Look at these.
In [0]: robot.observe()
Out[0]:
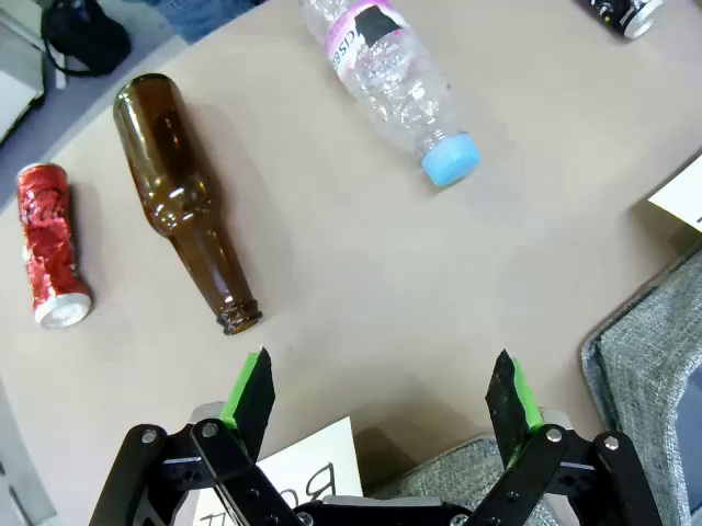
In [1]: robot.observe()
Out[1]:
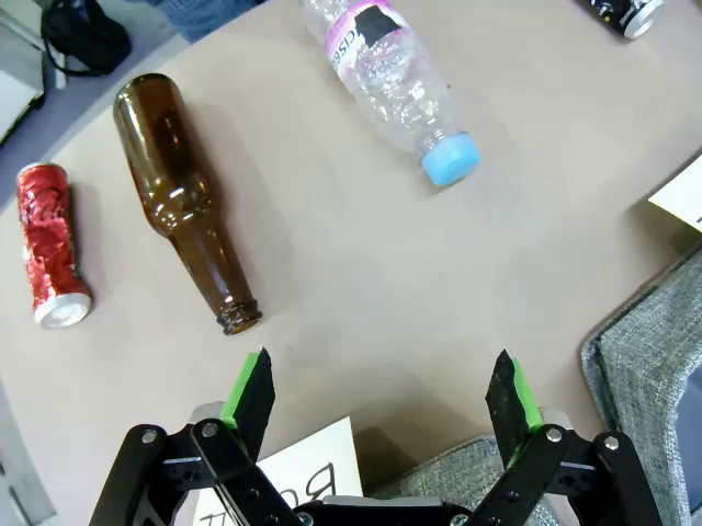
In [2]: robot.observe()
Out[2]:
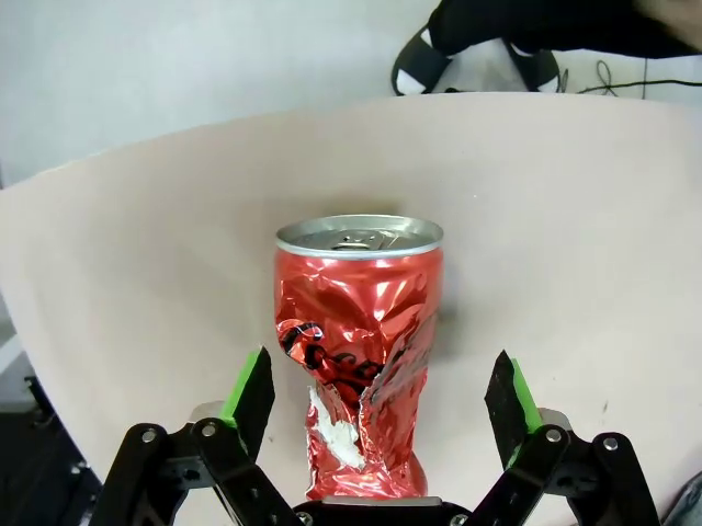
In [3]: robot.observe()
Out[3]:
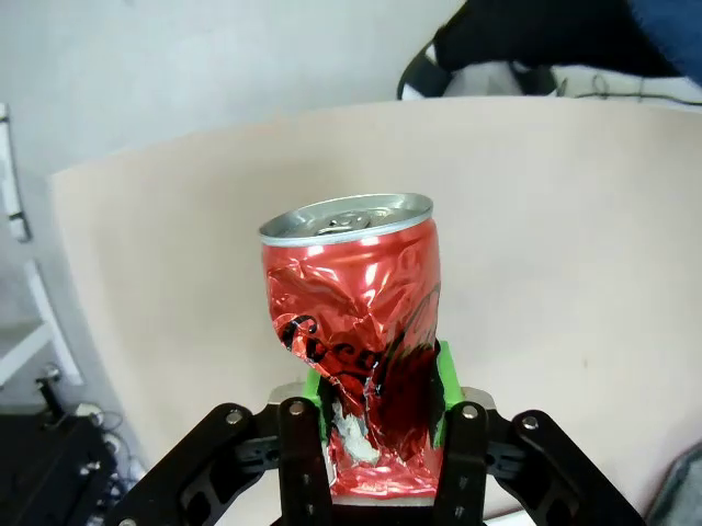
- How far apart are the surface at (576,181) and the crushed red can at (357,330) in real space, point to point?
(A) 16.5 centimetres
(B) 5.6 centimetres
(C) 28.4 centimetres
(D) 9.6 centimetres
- (A) 16.5 centimetres
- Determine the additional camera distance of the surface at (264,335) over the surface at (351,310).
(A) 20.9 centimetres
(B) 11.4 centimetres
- (B) 11.4 centimetres
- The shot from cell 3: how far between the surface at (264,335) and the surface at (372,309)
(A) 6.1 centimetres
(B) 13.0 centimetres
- (B) 13.0 centimetres
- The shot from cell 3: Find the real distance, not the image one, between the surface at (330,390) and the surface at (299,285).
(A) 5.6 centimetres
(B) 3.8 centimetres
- (B) 3.8 centimetres
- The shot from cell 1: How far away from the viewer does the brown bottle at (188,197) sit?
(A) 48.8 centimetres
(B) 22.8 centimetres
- (B) 22.8 centimetres
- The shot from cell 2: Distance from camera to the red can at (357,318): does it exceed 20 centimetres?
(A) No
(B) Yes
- (A) No
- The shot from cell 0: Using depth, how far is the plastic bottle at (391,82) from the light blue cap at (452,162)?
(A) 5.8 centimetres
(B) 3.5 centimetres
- (A) 5.8 centimetres
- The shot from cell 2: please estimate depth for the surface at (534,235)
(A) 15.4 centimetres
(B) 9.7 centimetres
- (A) 15.4 centimetres
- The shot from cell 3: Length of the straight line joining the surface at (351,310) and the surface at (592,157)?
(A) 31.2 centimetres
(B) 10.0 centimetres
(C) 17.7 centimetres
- (C) 17.7 centimetres
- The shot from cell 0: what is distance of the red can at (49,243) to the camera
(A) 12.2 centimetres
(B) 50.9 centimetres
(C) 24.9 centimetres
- (C) 24.9 centimetres
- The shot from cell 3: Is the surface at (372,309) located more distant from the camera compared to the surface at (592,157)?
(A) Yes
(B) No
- (B) No
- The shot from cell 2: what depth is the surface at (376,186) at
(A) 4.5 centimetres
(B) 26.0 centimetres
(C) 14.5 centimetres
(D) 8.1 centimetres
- (C) 14.5 centimetres
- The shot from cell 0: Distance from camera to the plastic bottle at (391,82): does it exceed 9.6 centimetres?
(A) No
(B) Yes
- (B) Yes
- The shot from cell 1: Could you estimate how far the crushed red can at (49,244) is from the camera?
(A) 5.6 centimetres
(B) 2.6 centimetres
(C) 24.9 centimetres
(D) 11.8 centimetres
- (C) 24.9 centimetres
